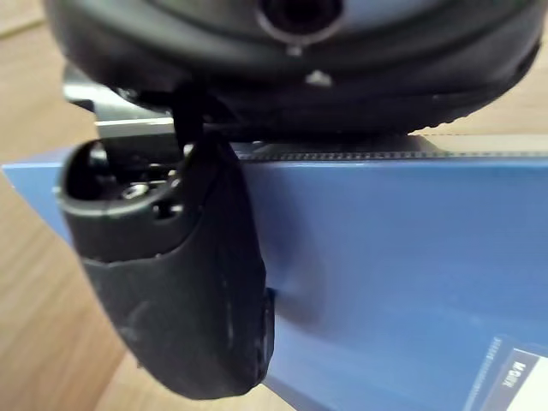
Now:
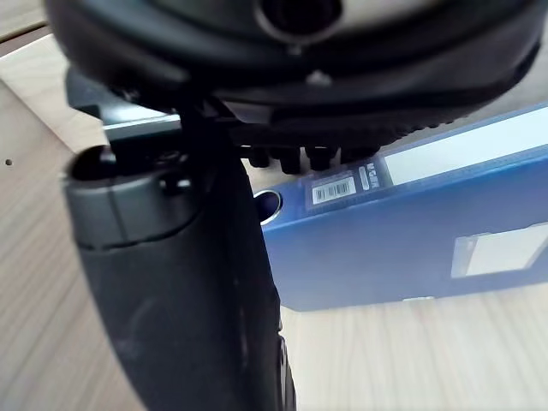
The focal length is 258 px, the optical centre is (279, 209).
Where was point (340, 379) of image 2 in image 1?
hidden
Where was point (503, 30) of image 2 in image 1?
on the gripper
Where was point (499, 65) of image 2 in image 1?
on the gripper
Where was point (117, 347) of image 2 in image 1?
on the gripper
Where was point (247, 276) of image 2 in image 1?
on the gripper
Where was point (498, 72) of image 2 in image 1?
on the gripper
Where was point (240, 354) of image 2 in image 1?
on the gripper
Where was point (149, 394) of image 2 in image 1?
on the gripper
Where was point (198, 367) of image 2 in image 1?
on the gripper
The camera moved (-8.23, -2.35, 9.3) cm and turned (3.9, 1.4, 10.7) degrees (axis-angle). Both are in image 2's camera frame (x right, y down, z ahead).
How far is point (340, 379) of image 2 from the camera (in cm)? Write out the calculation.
Match in image 1: hidden, so can't triangulate
Depth by eye ~ 24.1 cm
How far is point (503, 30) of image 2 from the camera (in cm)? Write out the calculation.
Match in image 1: it moves with the camera, so can't triangulate
Depth by eye ~ 4.3 cm
